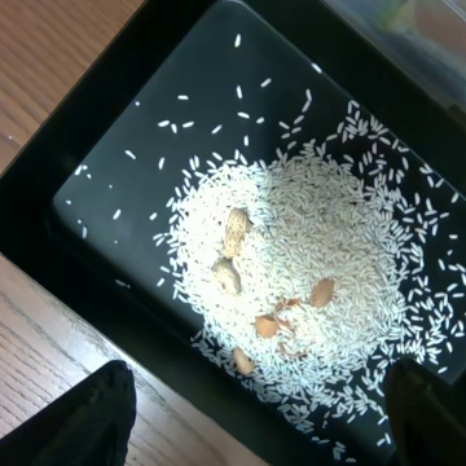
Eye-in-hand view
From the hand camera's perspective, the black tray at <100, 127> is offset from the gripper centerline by 1 inch up.
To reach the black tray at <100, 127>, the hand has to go left.
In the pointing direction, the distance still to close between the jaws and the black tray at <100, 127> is 6 inches.
